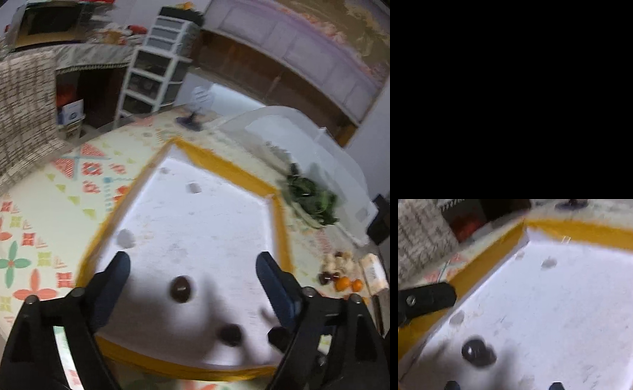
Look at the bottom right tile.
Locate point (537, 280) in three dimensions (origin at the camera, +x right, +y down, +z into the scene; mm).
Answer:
(28, -18, 278)

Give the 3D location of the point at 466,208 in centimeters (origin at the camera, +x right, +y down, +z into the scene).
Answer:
(-39.3, -73.3, 169.7)

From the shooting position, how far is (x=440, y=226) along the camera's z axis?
0.90 m

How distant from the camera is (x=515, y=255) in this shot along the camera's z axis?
34.5cm

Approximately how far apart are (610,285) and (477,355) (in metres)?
0.17

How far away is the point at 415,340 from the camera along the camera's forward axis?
230mm

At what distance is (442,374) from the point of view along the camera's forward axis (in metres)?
0.20

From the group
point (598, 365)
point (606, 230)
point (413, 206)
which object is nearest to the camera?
point (598, 365)

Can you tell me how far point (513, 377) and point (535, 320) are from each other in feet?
0.22

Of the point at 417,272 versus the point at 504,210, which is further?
the point at 504,210

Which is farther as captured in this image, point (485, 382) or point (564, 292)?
point (564, 292)

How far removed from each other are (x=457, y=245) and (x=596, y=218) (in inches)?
27.87

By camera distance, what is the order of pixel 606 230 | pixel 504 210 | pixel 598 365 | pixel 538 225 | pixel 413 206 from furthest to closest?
1. pixel 504 210
2. pixel 413 206
3. pixel 538 225
4. pixel 606 230
5. pixel 598 365

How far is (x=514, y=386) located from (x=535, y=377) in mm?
19

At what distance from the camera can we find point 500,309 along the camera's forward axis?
9.90 inches

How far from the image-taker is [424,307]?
0.351ft

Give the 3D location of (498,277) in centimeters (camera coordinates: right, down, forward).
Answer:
(-2.4, -2.4, 30.6)

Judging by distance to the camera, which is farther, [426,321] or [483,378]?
[426,321]

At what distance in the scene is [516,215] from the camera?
0.51 m

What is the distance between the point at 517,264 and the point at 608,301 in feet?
0.48

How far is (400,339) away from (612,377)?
0.699 ft

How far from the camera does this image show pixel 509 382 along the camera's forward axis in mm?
175

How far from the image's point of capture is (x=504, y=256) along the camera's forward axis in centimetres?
33.0
